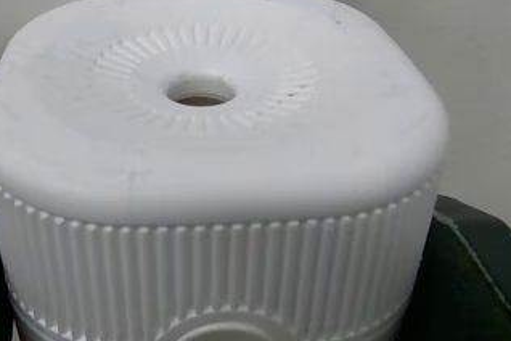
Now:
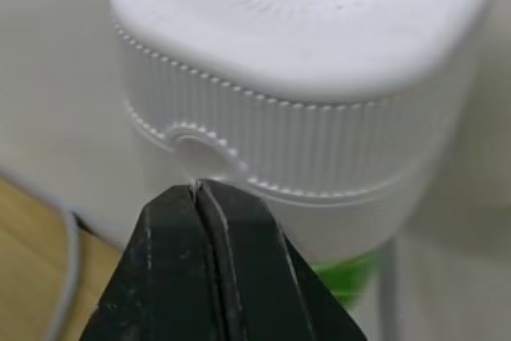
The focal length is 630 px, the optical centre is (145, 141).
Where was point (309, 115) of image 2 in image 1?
moved
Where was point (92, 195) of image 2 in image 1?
out of view
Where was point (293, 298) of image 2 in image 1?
on the gripper
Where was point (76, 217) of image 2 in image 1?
out of view
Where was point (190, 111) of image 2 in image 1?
moved
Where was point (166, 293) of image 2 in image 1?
on the gripper
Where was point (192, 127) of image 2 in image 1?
moved
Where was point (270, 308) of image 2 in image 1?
on the gripper
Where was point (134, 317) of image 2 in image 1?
on the gripper
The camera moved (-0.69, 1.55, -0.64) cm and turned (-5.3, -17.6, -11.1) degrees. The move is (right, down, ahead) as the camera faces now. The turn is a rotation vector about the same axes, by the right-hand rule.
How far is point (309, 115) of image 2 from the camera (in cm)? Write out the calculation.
Match in image 1: it moved, so can't triangulate
Depth ≈ 9.1 cm
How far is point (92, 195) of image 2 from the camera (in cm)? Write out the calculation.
Match in image 1: out of view, so can't triangulate
Depth ≈ 40.2 cm
